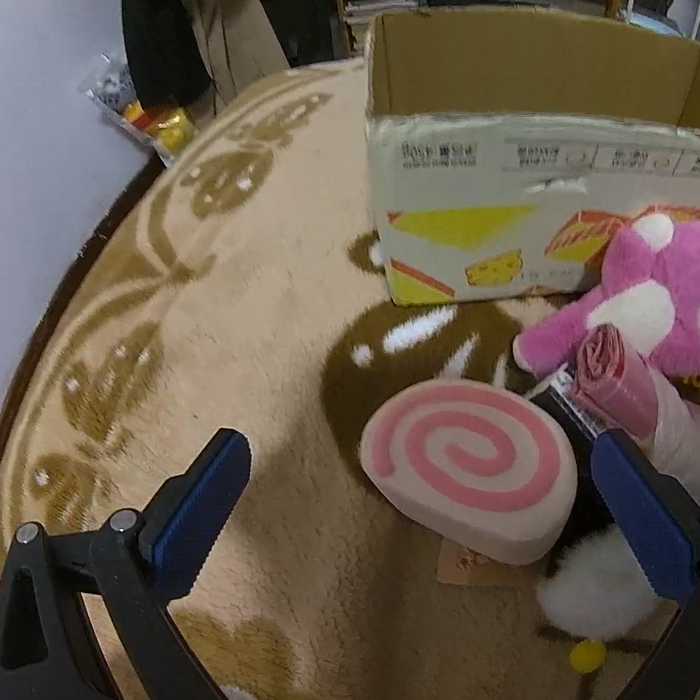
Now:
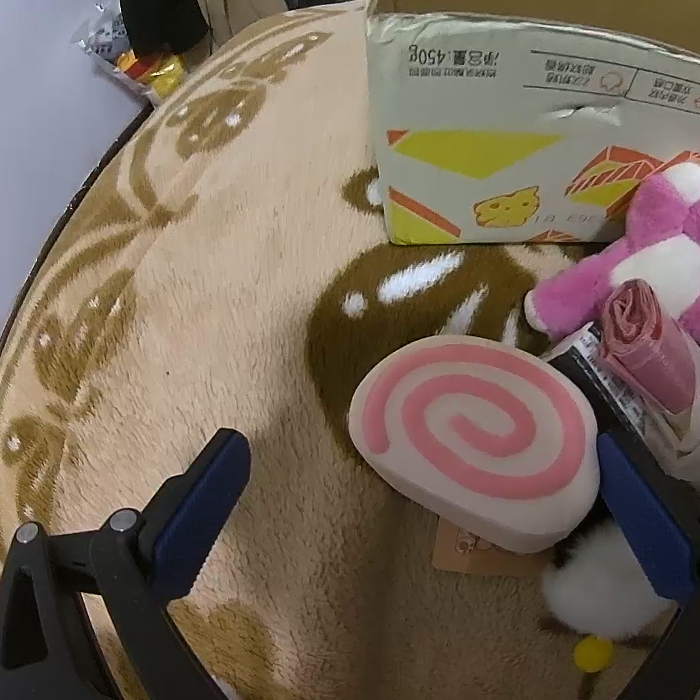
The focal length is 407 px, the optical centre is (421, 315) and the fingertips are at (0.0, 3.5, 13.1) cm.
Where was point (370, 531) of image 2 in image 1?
[380, 548]
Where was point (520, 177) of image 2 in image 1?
[503, 242]
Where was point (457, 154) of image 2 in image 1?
[447, 228]
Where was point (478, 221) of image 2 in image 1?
[469, 282]
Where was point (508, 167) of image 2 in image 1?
[492, 236]
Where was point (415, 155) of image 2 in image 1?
[412, 231]
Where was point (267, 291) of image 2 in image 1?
[285, 343]
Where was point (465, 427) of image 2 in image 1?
[458, 454]
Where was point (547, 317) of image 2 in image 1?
[532, 359]
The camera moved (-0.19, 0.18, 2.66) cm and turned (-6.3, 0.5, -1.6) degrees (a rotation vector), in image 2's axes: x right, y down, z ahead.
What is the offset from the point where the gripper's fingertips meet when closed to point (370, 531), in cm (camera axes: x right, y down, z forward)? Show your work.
In image 1: (380, 548)
Lens distortion: too large to triangulate
Depth by eye ≈ 14.1 cm
Right of the camera ≈ -2.0 cm
Down from the camera ≈ 8.4 cm
From the fingertips = (right, down, depth) − fingertips = (-2.0, 8.4, 14.1) − (0.0, 3.5, 13.1) = (-2.0, 4.9, 1.0) cm
Between the fingers? no
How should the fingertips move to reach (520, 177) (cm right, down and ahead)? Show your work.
In image 1: (503, 242)
Lens distortion: too large to triangulate
Depth by eye ≈ 14.8 cm
Right of the camera ≈ 3.8 cm
Down from the camera ≈ -5.4 cm
From the fingertips = (right, down, depth) − fingertips = (3.8, -5.4, 14.8) − (0.0, 3.5, 13.1) = (3.8, -8.9, 1.7) cm
Between the fingers? no
